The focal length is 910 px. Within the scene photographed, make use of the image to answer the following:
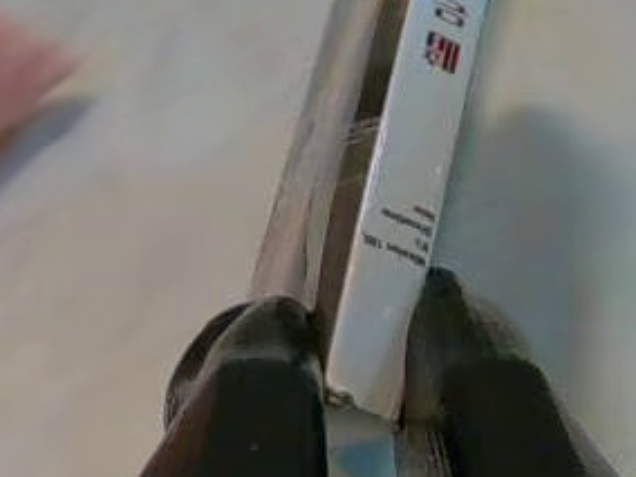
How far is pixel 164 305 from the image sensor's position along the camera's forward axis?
323mm

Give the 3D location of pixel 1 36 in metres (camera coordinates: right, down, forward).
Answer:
(-0.135, -0.086, 0.380)

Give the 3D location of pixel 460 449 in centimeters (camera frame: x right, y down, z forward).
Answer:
(1.1, 1.6, 7.0)

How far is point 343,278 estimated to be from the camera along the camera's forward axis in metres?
0.09

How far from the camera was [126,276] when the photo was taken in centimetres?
34.1

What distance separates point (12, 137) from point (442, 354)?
40.0 cm

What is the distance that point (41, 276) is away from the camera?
35.1 cm

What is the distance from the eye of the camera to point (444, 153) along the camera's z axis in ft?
0.34

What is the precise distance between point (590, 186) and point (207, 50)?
227mm

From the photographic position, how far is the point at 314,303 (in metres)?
0.10

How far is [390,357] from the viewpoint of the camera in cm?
9.2

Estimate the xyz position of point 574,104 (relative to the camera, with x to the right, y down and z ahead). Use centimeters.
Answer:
(10.2, -5.4, 36.9)

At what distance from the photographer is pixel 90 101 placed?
0.46 metres

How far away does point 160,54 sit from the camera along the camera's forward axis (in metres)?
0.48

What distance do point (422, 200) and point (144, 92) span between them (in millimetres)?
370

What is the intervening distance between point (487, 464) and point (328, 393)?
0.02 m
